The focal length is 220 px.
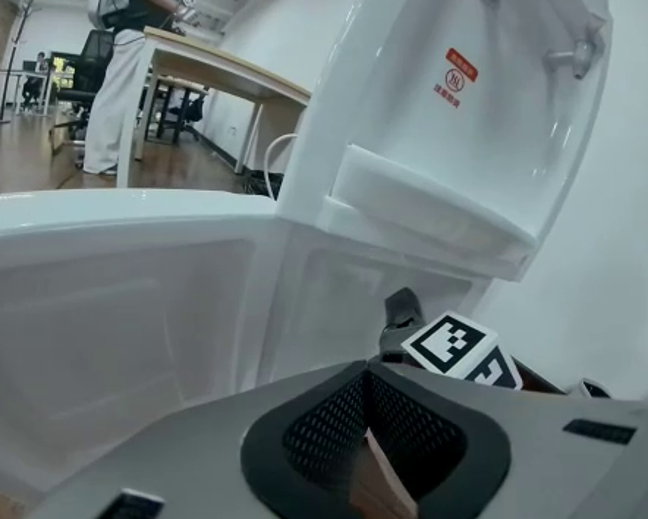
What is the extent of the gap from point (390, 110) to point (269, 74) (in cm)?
115.2

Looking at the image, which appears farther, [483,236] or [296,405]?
[483,236]

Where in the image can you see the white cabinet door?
[68,304]

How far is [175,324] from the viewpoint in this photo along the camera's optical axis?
0.155 meters

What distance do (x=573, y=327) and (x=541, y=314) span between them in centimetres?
11.7

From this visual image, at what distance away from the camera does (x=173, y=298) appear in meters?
0.140

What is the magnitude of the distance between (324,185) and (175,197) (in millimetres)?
86

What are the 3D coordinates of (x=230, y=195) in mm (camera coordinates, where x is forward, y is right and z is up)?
(148, -65, 43)

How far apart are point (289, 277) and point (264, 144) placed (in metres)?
1.765

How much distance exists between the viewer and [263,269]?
6.52 inches

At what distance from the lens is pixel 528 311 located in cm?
50.9

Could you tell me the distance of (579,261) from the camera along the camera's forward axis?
382 mm

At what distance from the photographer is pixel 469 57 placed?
0.112m

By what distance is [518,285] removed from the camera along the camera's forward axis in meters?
0.533

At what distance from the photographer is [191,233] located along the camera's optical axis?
0.109 m

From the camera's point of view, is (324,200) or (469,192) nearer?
(324,200)

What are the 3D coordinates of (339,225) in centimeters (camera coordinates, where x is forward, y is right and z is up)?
(13.7, 0.9, 2.1)

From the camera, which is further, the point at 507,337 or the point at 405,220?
the point at 507,337
